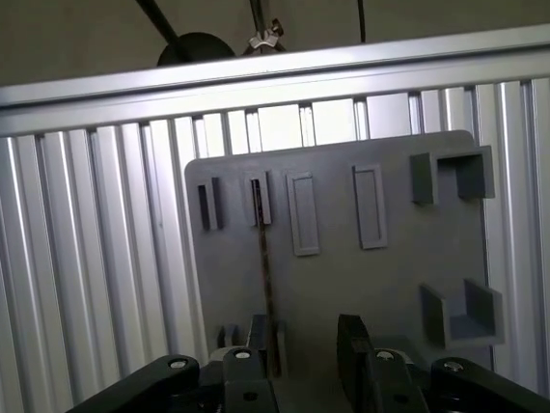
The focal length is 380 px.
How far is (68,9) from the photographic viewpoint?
1.064m

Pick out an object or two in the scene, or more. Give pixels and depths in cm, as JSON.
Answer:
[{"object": "gray fixture", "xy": [332, 287], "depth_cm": 27.6}]

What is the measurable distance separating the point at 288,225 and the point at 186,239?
77 mm

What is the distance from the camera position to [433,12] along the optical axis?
1030 mm

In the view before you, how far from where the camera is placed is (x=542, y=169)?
275mm

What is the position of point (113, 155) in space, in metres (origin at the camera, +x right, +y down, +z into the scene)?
(-0.120, -0.038, 0.283)

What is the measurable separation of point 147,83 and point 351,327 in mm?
229

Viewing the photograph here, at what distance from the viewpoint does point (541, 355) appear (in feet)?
0.926

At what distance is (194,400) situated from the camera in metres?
0.104

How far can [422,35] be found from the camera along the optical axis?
3.399 ft

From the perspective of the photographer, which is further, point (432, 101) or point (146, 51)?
point (146, 51)

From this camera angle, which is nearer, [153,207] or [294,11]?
[153,207]

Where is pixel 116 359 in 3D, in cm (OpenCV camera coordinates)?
(-12.2, 11.8, 29.0)

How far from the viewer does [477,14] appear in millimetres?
1028

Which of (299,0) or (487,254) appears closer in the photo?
(487,254)

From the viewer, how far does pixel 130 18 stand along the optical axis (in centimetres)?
105.9

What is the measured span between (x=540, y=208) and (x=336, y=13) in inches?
36.51

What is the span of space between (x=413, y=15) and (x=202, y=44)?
578mm
